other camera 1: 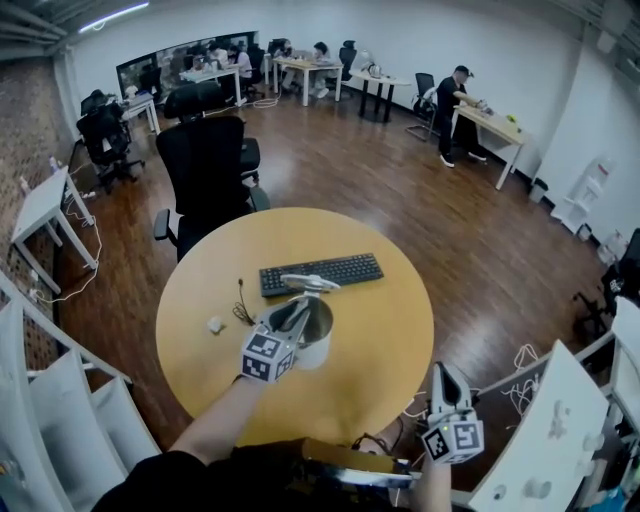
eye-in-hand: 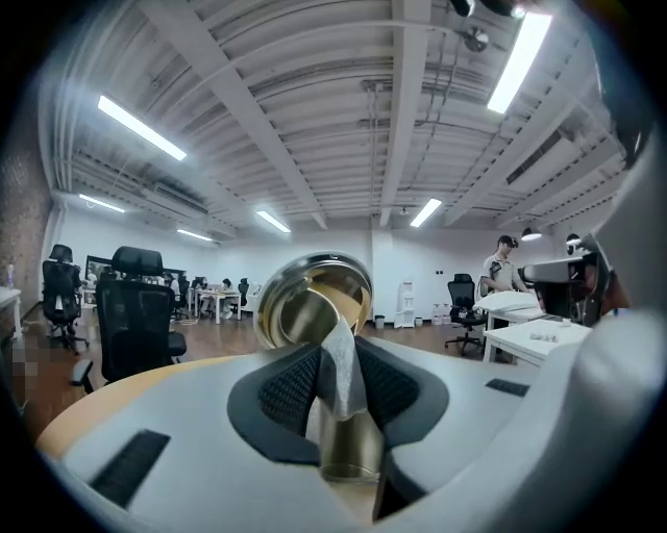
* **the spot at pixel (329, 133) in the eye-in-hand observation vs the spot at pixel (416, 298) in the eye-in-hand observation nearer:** spot at pixel (329, 133) in the eye-in-hand observation
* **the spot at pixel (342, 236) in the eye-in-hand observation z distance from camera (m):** 4.4
